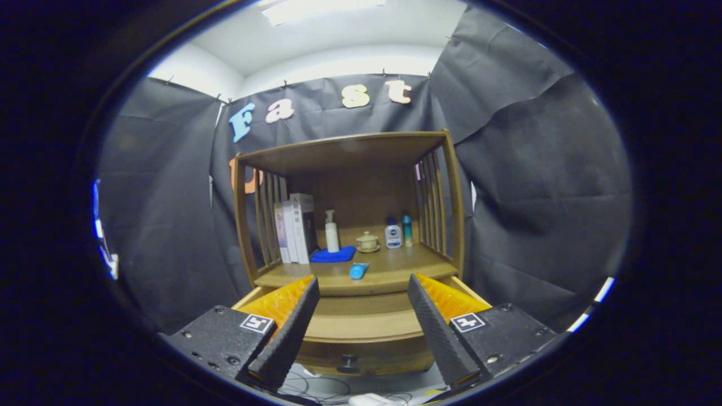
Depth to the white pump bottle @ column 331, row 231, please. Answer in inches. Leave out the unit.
26.1
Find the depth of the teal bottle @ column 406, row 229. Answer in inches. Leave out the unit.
27.1
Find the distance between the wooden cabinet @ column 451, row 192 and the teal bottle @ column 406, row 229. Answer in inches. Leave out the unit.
13.4
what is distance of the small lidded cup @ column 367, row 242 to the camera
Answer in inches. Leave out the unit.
25.0
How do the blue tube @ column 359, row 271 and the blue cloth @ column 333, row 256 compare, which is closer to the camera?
blue tube
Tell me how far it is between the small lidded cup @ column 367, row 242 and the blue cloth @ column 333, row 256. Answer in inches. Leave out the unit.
5.4
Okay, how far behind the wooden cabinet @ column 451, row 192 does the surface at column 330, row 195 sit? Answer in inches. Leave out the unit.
12.9
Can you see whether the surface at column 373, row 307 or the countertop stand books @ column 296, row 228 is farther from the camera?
countertop stand books @ column 296, row 228
